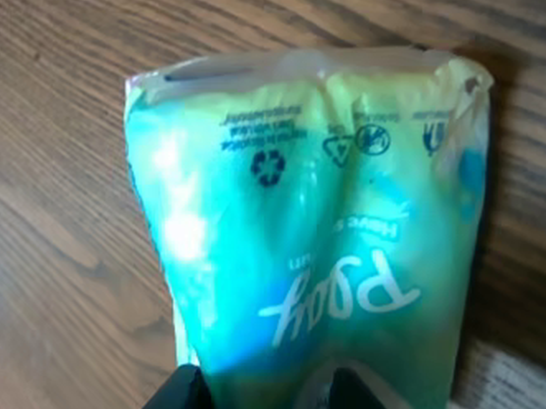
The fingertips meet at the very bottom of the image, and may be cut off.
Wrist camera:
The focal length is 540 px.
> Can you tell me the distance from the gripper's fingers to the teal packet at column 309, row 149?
Something like 48 millimeters.
